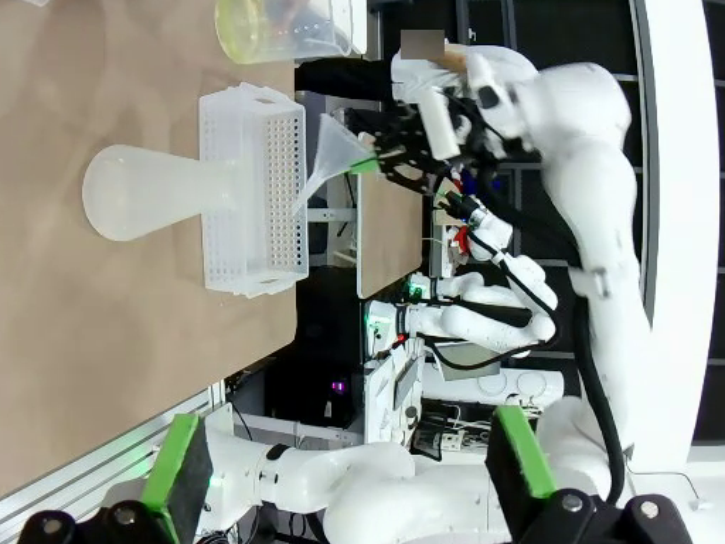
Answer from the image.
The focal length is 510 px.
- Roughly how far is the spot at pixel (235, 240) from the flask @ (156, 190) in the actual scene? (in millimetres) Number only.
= 177
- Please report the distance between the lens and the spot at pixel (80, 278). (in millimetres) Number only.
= 467
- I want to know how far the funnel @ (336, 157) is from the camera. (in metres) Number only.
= 0.664
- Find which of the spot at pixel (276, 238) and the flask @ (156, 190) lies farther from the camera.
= spot at pixel (276, 238)
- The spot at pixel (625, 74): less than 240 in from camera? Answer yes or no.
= Yes
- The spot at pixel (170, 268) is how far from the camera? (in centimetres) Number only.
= 61.8
